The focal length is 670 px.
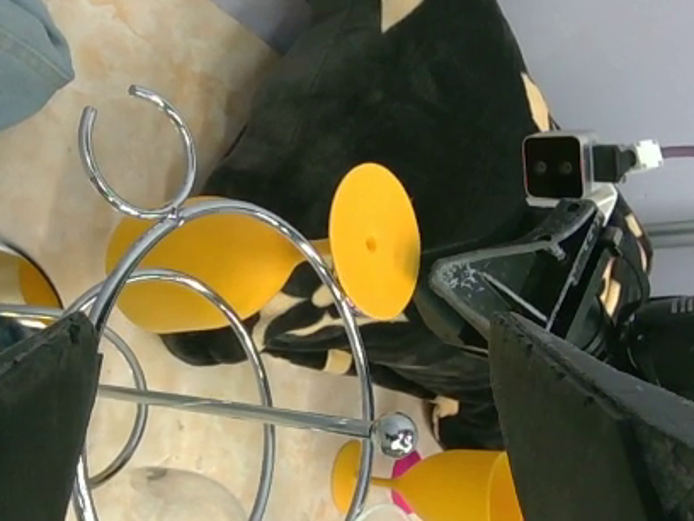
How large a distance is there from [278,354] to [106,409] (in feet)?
0.582

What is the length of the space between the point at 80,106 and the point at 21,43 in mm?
97

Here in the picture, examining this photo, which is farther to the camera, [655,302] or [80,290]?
[80,290]

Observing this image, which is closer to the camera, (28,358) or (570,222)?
(28,358)

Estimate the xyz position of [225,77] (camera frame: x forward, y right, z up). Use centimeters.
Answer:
(58.4, -10.9, 16.4)

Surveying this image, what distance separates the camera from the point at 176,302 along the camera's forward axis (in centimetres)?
37.3

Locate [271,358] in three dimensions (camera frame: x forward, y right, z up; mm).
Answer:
(609, -70, -89)

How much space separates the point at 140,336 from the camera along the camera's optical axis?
0.491m

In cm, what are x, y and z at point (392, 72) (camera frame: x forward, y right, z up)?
(49.7, 3.3, 14.0)

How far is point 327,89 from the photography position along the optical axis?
19.67 inches

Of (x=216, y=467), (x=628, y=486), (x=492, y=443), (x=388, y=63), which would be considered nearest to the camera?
(x=628, y=486)

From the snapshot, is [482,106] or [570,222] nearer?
[570,222]

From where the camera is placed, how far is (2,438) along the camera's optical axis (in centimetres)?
9.8

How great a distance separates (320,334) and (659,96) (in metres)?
0.448

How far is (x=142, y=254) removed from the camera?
0.684 ft

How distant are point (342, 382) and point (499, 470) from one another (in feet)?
0.567

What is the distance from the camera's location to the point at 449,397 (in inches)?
31.08

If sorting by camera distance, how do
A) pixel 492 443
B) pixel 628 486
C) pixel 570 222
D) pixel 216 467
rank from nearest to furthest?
pixel 628 486
pixel 570 222
pixel 216 467
pixel 492 443

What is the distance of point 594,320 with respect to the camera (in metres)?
0.385

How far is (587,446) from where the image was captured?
0.102 meters

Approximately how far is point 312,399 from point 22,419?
0.563 metres

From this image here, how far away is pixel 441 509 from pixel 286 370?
18.6 cm

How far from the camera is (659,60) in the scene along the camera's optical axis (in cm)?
64.5
